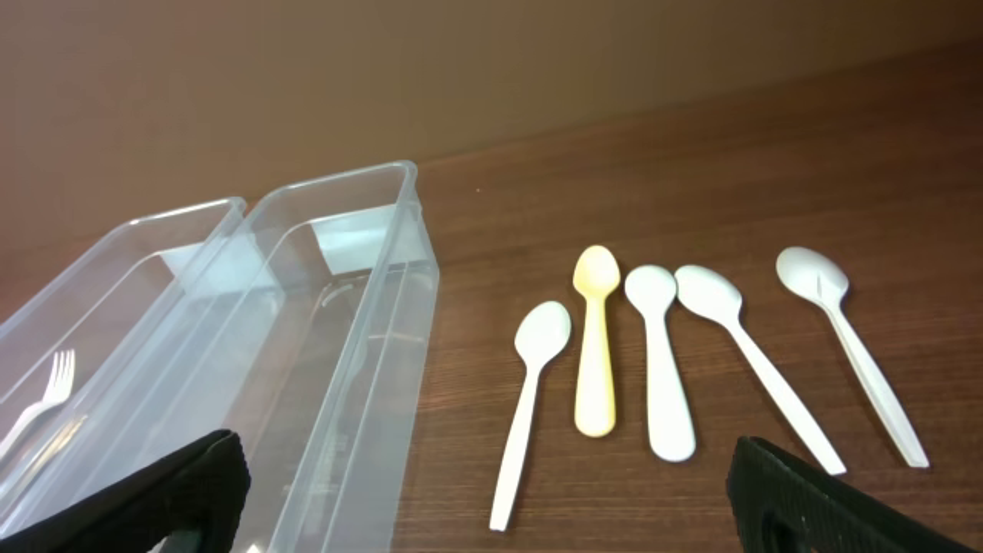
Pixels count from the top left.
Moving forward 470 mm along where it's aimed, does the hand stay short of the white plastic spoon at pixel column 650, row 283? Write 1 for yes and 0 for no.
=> 0
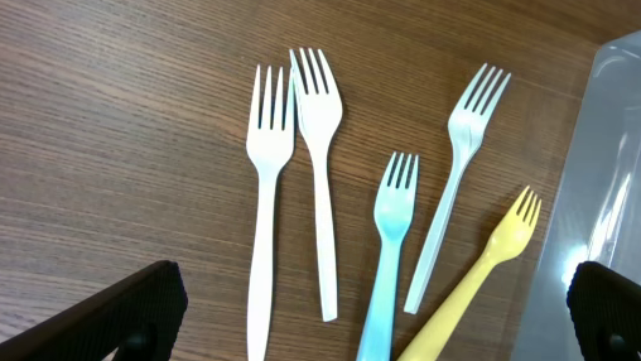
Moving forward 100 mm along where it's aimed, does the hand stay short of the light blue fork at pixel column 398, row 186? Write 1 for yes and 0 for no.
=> 1
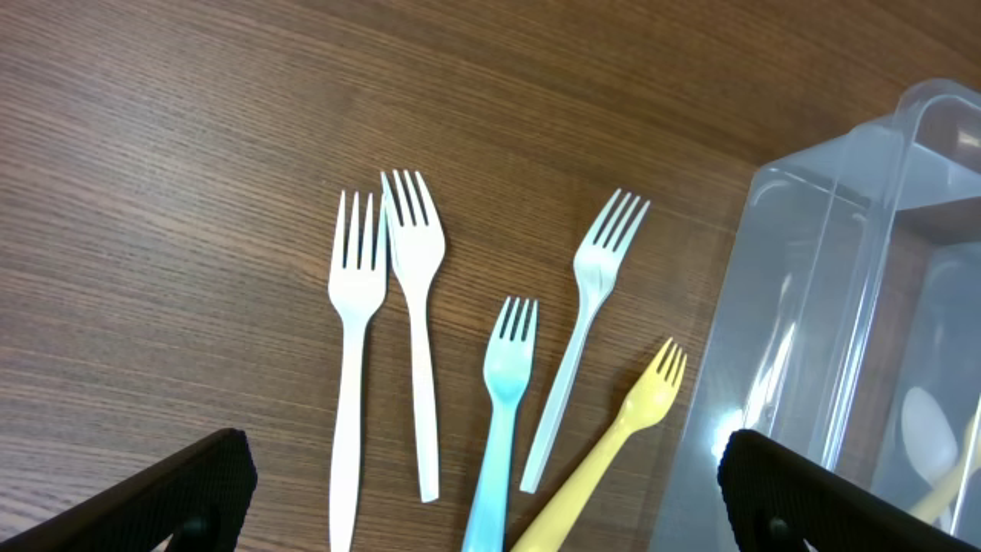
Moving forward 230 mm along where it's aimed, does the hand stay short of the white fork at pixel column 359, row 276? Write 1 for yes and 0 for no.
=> 0
